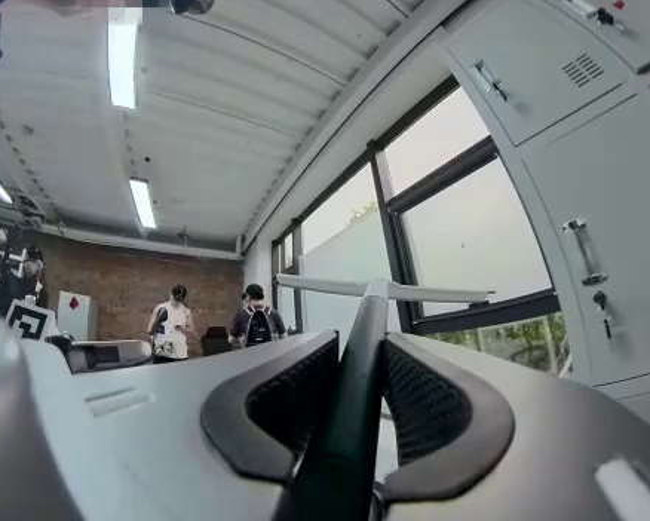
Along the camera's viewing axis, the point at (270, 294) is 3.5 m out.
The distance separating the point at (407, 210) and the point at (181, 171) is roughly 2.5 m.
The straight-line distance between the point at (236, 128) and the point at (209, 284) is 2.9 m.
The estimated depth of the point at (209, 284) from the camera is 3.9 m.
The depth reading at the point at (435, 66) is 1.0 m.
